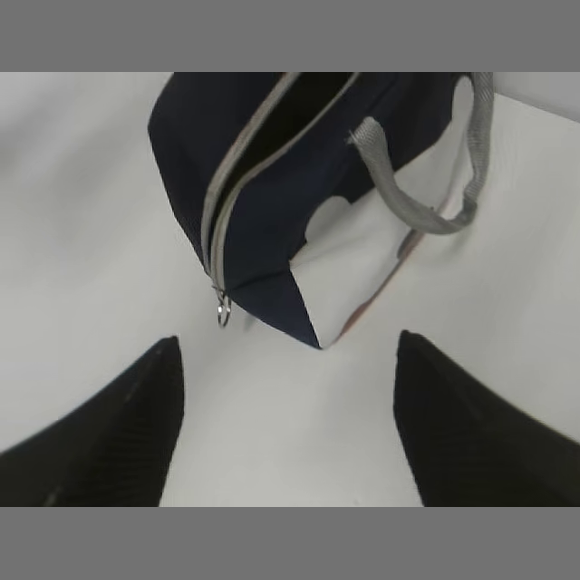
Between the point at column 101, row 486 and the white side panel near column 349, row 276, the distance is 30.7 centimetres.
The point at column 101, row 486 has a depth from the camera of 7.0 centimetres.
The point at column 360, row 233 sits 34.1 centimetres from the camera.
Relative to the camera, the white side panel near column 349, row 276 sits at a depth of 36.5 centimetres.
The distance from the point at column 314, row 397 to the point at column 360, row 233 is 14.4 centimetres.
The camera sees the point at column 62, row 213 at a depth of 49.8 centimetres.
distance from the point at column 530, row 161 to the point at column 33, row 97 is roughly 61.2 centimetres
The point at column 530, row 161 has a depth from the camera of 45.3 centimetres.
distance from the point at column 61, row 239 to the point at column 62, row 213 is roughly 3.4 centimetres
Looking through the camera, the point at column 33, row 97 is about 59.3 centimetres away.
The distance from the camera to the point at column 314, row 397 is 37.6 centimetres.
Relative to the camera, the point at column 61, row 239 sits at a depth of 48.3 centimetres.
